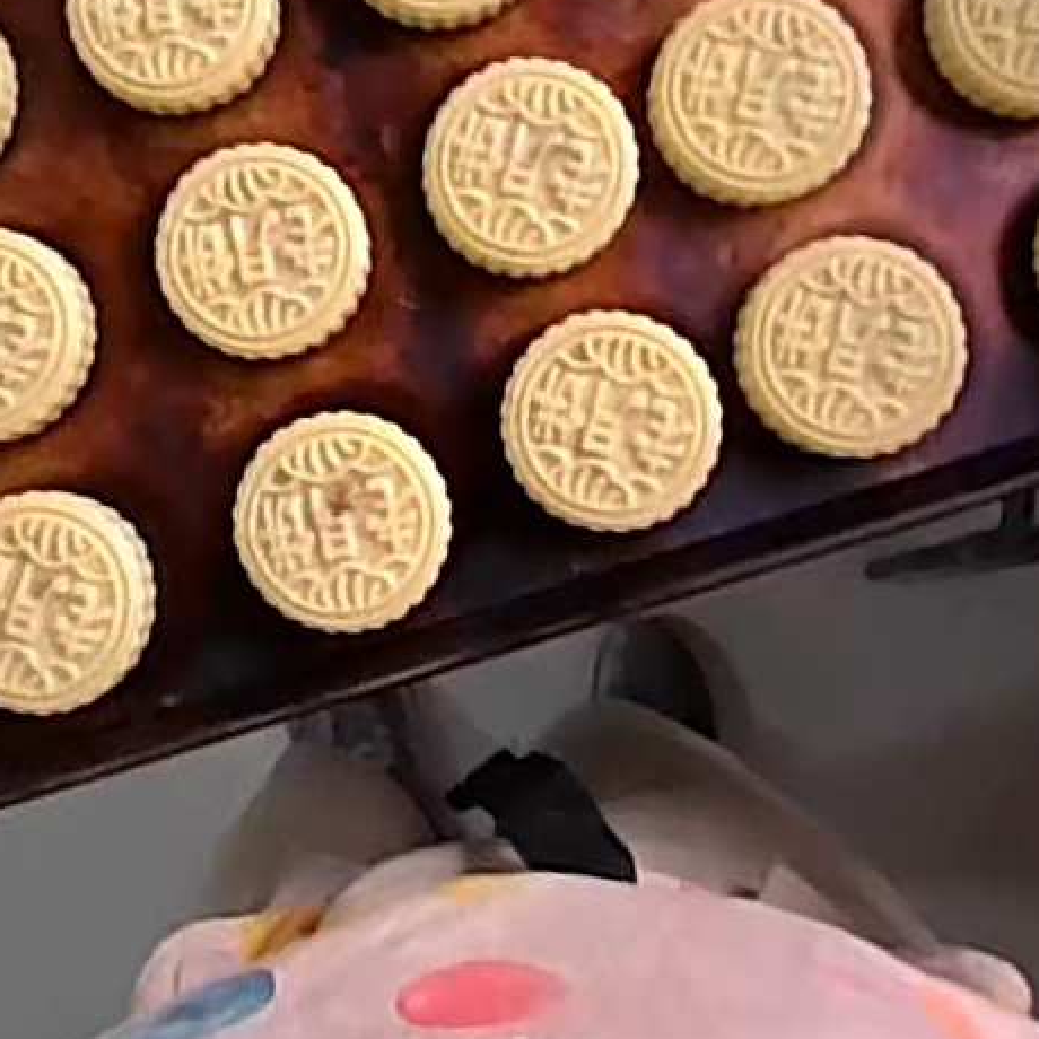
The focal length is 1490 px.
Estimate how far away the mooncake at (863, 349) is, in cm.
49.9
